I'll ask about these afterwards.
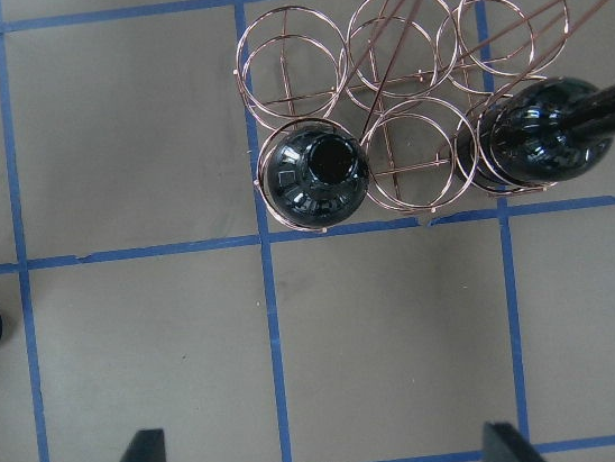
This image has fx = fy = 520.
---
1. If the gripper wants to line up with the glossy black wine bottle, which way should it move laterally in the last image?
right
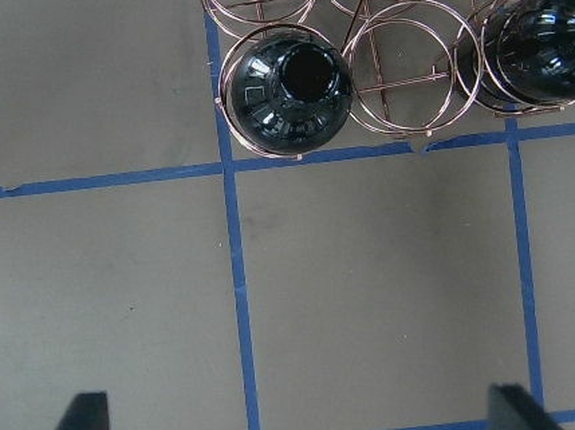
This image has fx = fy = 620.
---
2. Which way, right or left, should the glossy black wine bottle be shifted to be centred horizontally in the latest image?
left
